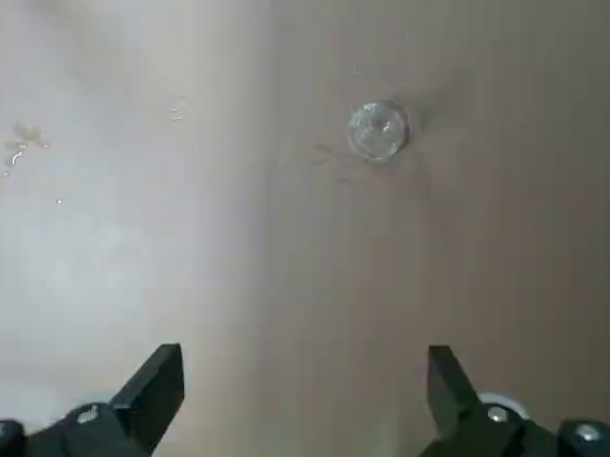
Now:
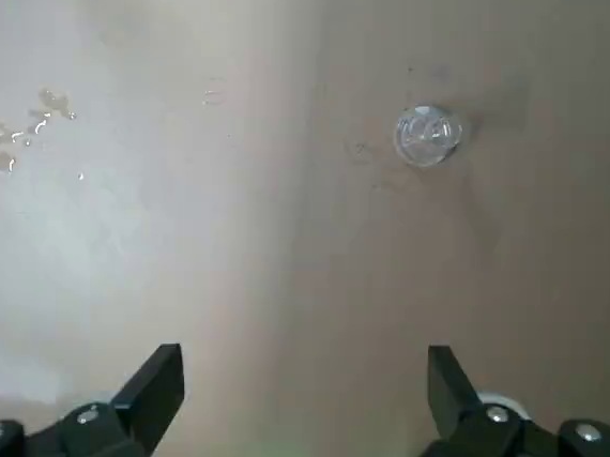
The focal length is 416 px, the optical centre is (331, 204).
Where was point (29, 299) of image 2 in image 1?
[18, 323]
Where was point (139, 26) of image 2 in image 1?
[102, 55]
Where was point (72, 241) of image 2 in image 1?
[55, 263]
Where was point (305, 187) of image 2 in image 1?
[270, 191]
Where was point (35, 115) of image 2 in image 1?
[11, 147]
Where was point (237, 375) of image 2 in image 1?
[222, 379]
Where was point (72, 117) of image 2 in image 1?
[46, 145]
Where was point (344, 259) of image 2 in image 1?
[313, 256]
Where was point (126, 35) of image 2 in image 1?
[91, 65]
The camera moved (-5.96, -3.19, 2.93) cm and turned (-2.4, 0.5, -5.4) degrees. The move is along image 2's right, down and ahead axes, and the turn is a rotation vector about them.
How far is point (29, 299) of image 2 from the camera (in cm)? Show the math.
Same point in image 1: (18, 323)
Lens distortion: small
Corrected for the turn = (18, 323) rotated by (2.4, -0.5, 5.4) degrees = (6, 275)
Shift in y = 275 − 299 = -24 px
Pixels from centre = 275 − 204 = 71 px
Depth = (focal length × move down − pixels from centre × move ahead) ÷ shift = (416 × (-3.19) − 71 × 2.93) ÷ (-24) = (-1327.04 − 208.03) ÷ (-24) = -1535.07 ÷ (-24) = 64.0 cm
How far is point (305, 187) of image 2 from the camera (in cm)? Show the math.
Same point in image 1: (270, 191)
Lens distortion: small
Corrected for the turn = (270, 191) rotated by (2.4, -0.5, 5.4) degrees = (268, 168)
Shift in x = 268 − 305 = -37 px
Pixels from centre = 268 − 331 = -63 px
Depth = (focal length × move right − pixels from centre × move ahead) ÷ shift = (416 × (-5.96) − (-63) × 2.93) ÷ (-37) = (-2479.36 − (-184.59)) ÷ (-37) = -2294.77 ÷ (-37) = 62.0 cm
